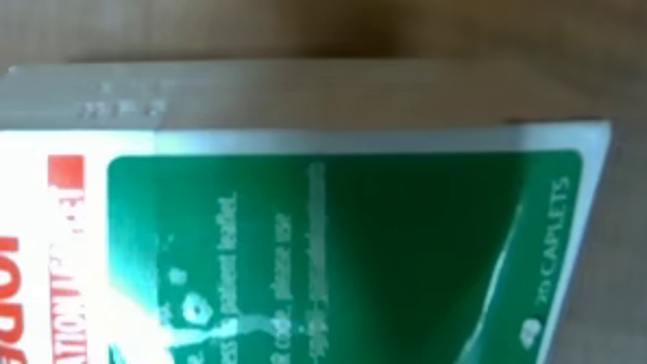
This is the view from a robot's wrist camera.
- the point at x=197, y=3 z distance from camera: 8.1 centimetres
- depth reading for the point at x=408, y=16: 8.3 centimetres
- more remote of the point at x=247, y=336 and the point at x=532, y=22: the point at x=532, y=22
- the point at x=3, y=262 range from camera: 5.4 centimetres
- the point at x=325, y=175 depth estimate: 5.2 centimetres
